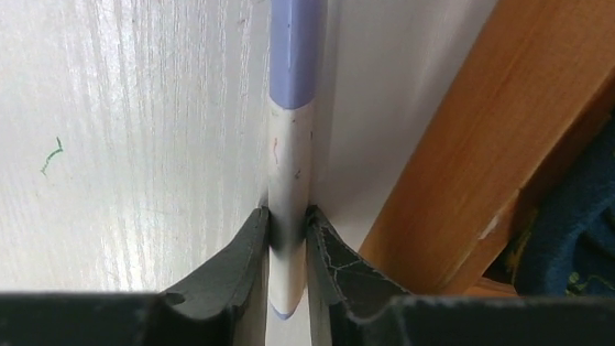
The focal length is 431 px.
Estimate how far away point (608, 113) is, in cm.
7.3
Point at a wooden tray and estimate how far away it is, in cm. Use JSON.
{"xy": [470, 153], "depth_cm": 10.2}
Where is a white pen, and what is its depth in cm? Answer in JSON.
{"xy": [292, 159], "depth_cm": 12.7}
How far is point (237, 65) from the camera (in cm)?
12.0
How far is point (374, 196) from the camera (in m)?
0.146
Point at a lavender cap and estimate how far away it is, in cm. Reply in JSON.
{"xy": [295, 43], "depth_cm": 10.8}
